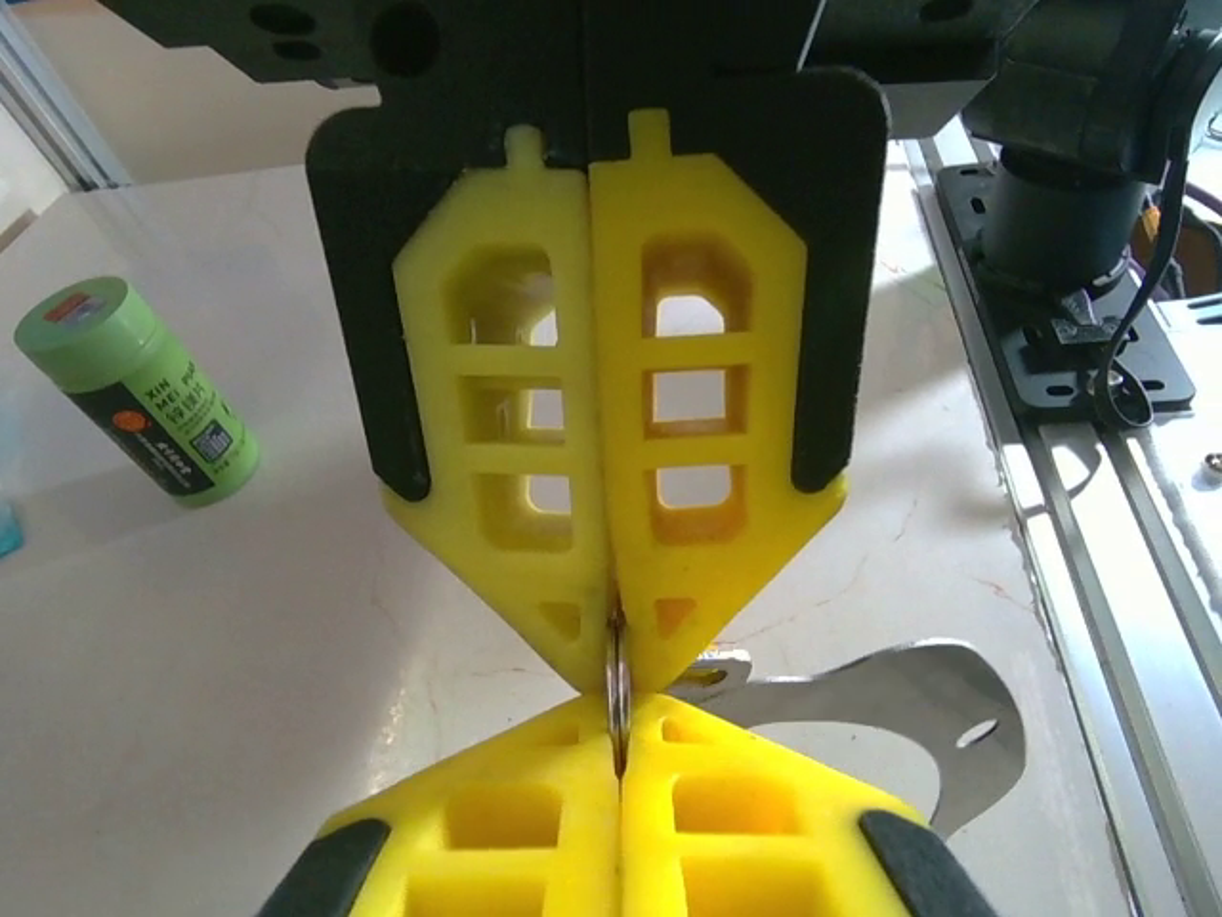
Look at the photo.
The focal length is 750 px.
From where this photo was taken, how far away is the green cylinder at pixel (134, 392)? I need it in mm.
around 323 millimeters
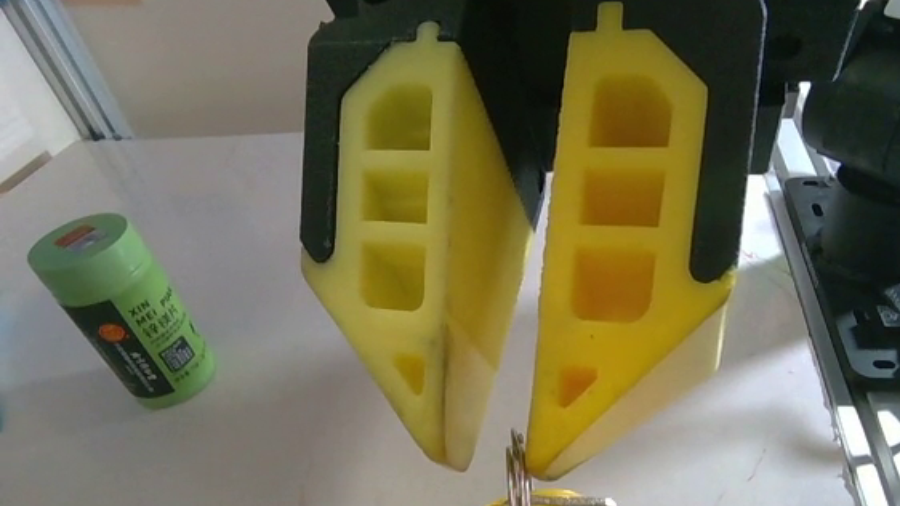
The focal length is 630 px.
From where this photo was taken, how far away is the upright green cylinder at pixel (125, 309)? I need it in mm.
around 326 millimeters
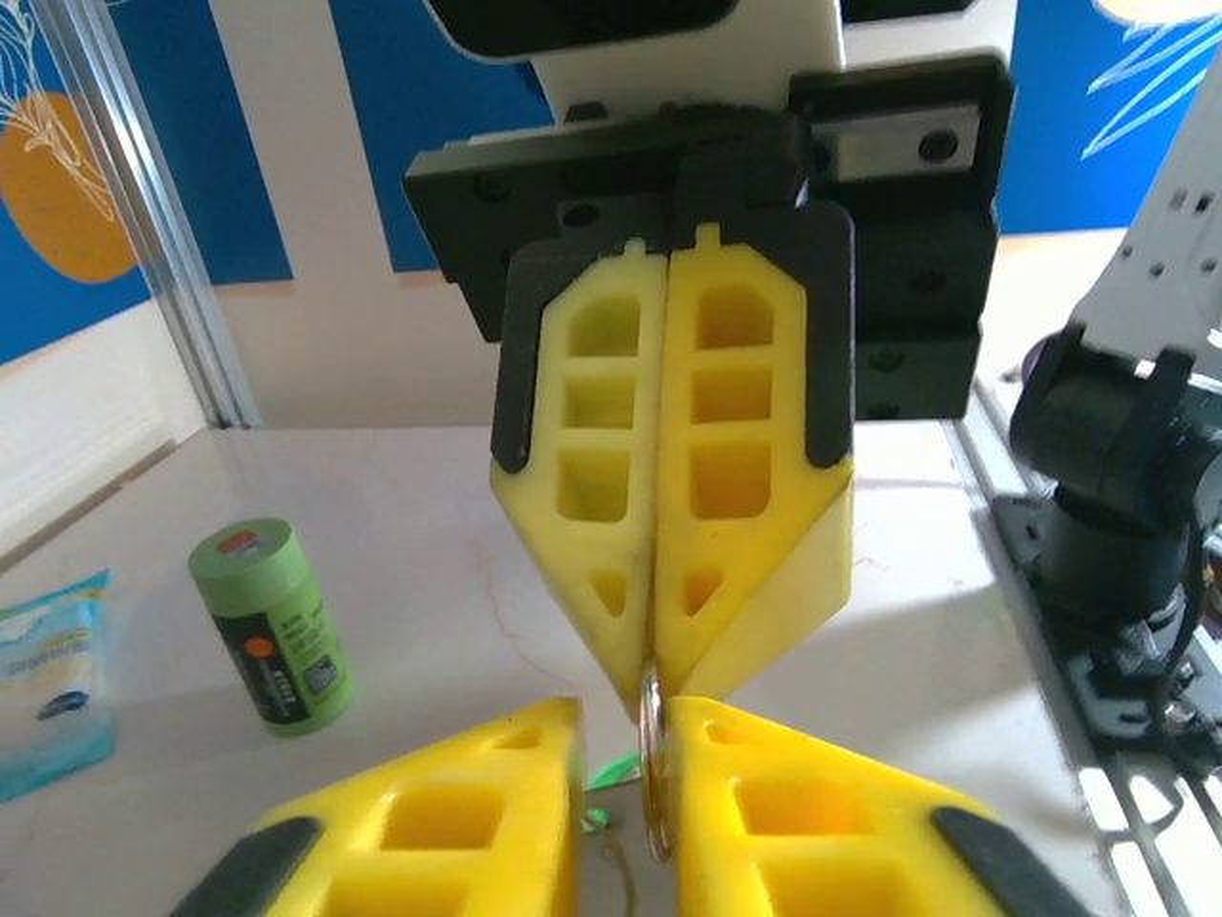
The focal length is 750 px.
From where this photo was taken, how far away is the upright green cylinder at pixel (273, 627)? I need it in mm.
around 360 millimeters
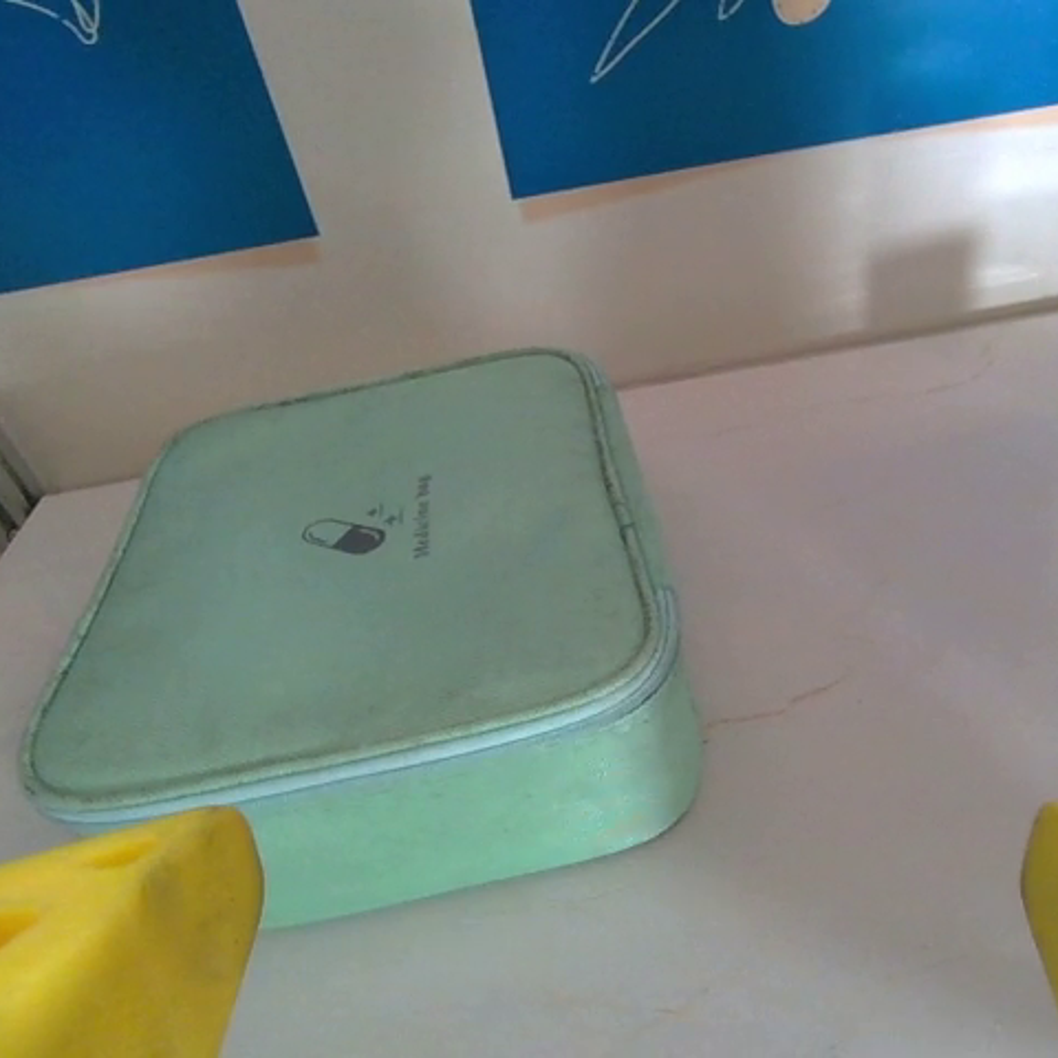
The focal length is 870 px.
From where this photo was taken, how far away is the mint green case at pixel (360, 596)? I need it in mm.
around 329 millimeters
